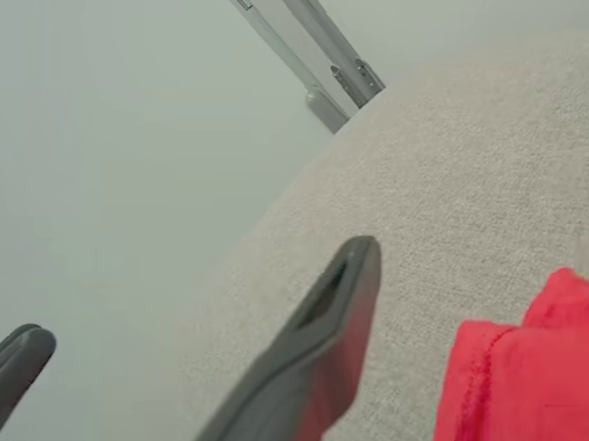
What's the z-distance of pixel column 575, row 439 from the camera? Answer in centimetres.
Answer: Estimated at 13.6 centimetres.
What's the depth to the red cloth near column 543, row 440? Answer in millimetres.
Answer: Close to 143 millimetres.
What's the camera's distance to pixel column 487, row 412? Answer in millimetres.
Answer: That's 162 millimetres.
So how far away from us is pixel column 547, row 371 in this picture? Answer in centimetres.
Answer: That's 15.2 centimetres.
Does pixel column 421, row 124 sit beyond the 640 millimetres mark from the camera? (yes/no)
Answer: no
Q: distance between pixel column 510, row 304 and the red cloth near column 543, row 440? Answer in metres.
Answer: I'd say 0.107 metres.
